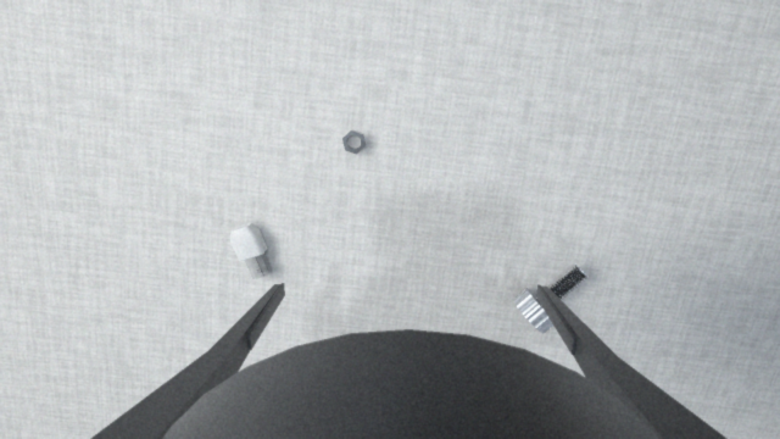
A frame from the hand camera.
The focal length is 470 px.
Estimate the gripper-frame move that brings the fingertips to the nut seen at [352, 149].
It needs 1.4 inches to the left, 1.3 inches up and 5.3 inches forward.
Given the gripper's current pointing direction, how far ahead of the fingertips is the bolt seen at [533, 305]?
Roughly 4.8 inches.
Could you estimate how far the plug seen at [250, 249] is from the camera?
It's about 11.9 inches away.
The bolt seen at [533, 305] right of the gripper? Yes or no?
yes
